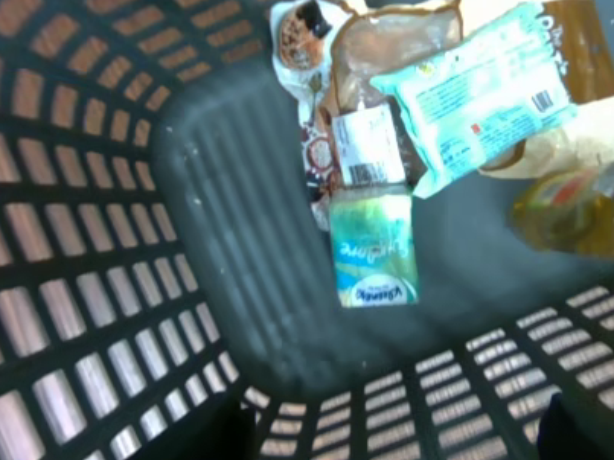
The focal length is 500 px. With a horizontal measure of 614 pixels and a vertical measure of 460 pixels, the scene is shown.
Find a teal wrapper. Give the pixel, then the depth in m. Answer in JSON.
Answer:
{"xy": [489, 93], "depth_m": 0.283}

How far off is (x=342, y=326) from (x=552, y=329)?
0.139m

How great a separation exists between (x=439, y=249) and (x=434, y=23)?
0.146 m

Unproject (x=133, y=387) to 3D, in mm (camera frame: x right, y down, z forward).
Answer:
(-80, 74, 242)

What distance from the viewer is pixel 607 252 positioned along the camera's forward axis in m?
0.210

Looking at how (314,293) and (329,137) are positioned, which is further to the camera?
(314,293)

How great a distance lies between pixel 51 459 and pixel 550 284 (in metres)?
0.294

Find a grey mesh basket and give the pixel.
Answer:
(46, 277)

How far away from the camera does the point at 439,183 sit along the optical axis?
28.1 centimetres

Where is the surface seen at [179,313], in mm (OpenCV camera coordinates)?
(-74, 49, 306)

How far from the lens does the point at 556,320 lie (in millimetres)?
285

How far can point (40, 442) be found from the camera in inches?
7.34

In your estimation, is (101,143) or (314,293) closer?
(101,143)

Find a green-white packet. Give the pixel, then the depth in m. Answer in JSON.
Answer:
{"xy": [375, 249], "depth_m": 0.301}

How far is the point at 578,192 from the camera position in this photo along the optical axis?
0.740 feet

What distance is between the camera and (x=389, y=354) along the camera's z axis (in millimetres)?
338

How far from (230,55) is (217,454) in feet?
0.950

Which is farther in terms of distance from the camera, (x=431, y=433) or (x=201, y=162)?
(x=201, y=162)

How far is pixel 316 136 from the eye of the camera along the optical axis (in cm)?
32.1

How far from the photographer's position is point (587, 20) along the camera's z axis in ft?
1.031
